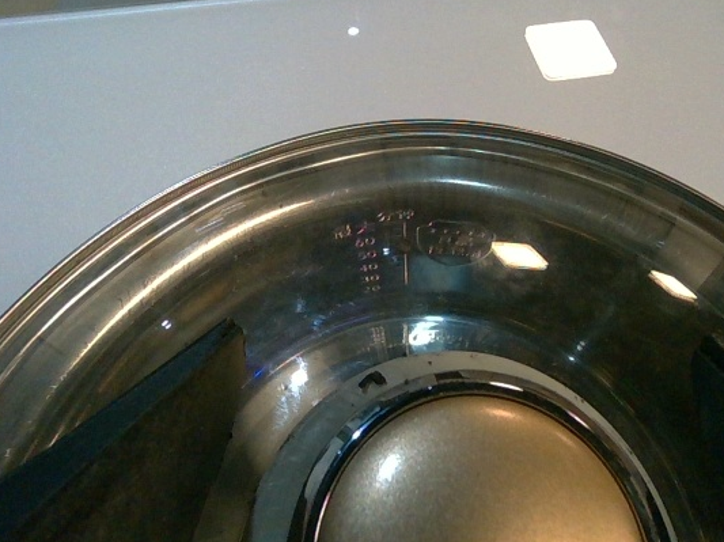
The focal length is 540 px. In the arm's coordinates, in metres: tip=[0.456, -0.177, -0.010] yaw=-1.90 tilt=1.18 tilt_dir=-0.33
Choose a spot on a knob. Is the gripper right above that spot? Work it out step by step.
Knob: pixel (485, 473)
Where the gripper would land: (419, 526)
Error right in the image ≈ 0.001 m
Error up in the image ≈ -0.025 m (measured in the arm's xy plane; from this camera angle, the point appears above the landing spot)
Image right, in the arm's axes = (cos(yaw), sin(yaw)) = (cos(-1.90), sin(-1.90)) = (-0.323, -0.946)
Image up, in the arm's axes = (-sin(yaw), cos(yaw)) = (0.946, -0.323)
Move = error right * image right + error up * image up = 0.001 * (-0.323, -0.946) + (-0.025) * (0.946, -0.323) = (-0.024, 0.007) m
Goal = tip + move = (0.456, -0.177) + (-0.024, 0.007) = (0.432, -0.170) m
Length of the move = sqrt((-0.024)^2 + 0.007^2) = 0.025 m
Lined up (within 0.02 m)? 0.025 >= 0.02, so no
